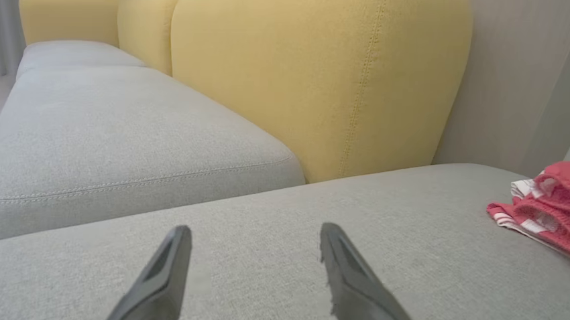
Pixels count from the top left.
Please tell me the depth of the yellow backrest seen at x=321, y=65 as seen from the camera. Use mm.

660

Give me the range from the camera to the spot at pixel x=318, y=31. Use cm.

66.4

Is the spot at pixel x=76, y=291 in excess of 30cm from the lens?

nope

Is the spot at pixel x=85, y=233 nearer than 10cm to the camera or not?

nope

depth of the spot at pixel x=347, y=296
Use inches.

3.1

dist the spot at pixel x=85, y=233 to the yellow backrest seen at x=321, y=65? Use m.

0.515

